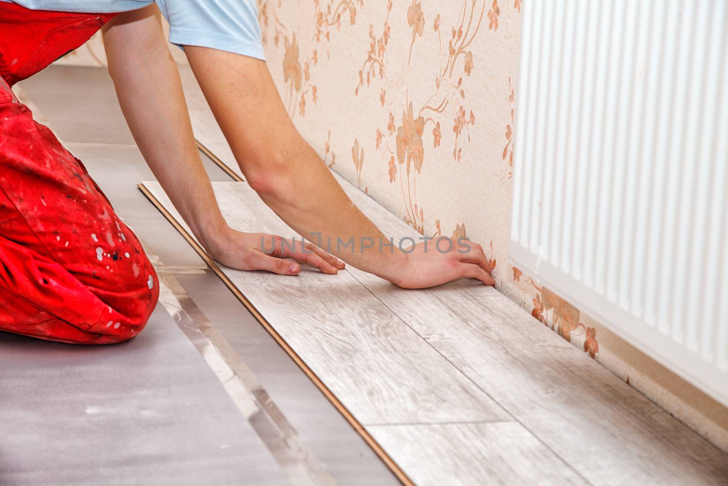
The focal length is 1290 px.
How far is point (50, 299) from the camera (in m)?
1.922
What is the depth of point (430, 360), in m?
2.001
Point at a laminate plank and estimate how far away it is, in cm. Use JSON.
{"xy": [347, 334], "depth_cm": 206.7}
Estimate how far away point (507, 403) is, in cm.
189.5
